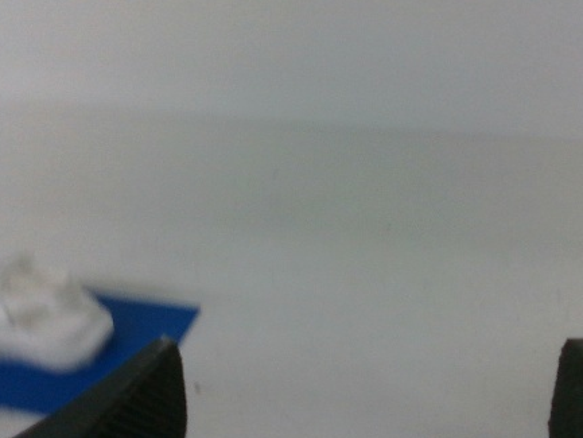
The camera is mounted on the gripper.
is the camera less than 1 meter away from the spot at pixel x=290, y=85
Write 1 for yes and 0 for no.
1
The spot at pixel x=539, y=104 is how far from the camera (metres)?
0.579
closest to cam between the spot at pixel x=352, y=384 and the spot at pixel x=268, y=24?
spot at pixel x=352, y=384
Work out which of the spot at pixel x=294, y=433 and the spot at pixel x=236, y=55 is closer to the camera.
spot at pixel x=294, y=433
